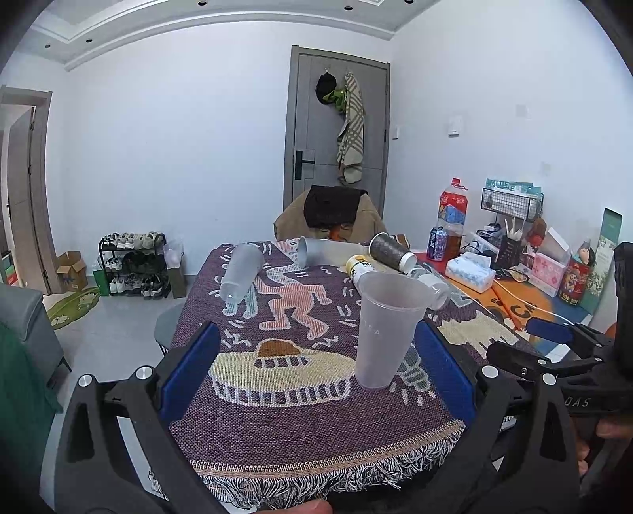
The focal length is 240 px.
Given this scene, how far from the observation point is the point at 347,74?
1653 millimetres

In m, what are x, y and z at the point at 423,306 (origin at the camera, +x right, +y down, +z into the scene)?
(0.114, 0.057, 0.240)

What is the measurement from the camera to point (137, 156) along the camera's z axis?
1.51 m

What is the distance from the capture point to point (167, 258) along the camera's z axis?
1.72 metres

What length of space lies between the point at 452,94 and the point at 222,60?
5.752 feet

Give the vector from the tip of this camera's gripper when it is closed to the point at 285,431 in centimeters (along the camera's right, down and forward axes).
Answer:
(-3.8, 18.0, 10.3)

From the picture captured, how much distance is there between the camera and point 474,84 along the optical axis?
0.91 meters

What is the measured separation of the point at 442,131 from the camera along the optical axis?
1.28 meters

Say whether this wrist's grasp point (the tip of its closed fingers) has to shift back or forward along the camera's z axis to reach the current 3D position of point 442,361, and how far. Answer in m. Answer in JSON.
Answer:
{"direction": "back", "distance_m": 0.046}

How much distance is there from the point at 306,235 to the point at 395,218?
988 mm

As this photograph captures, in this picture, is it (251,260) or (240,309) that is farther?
(251,260)

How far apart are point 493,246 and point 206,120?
2.06 m

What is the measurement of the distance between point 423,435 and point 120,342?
5.894 ft

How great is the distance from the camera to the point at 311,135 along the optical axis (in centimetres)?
181.8

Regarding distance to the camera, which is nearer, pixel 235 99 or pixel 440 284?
pixel 440 284

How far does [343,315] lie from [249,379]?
23.5cm

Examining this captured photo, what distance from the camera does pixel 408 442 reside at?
0.701ft

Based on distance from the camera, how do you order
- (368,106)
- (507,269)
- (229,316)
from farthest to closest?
1. (368,106)
2. (507,269)
3. (229,316)

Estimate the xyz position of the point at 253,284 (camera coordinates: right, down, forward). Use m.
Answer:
(-0.156, 0.076, 0.581)

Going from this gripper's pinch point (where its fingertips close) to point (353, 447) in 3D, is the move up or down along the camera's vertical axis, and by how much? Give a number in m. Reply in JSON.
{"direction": "down", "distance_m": 0.189}

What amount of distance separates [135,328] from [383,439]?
1.80 metres

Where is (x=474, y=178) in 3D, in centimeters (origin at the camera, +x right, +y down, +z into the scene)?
(86.8, -41.5, 109.3)

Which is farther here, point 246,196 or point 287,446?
point 246,196

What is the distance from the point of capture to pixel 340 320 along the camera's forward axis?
457mm

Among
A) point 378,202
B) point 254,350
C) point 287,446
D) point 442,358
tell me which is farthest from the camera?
point 378,202

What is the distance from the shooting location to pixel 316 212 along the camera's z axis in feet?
4.23

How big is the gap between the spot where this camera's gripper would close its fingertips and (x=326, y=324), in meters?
0.33
